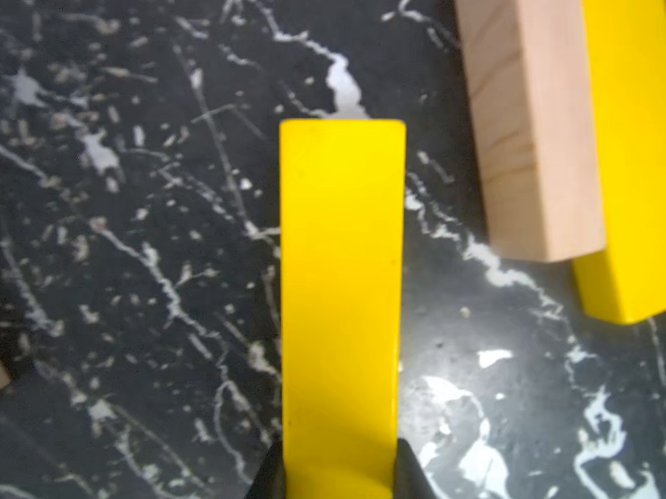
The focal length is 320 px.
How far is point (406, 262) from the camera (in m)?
0.093
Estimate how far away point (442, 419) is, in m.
0.100
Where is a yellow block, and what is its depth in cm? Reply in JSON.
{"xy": [343, 159], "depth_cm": 7.0}
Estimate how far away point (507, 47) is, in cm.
7.1
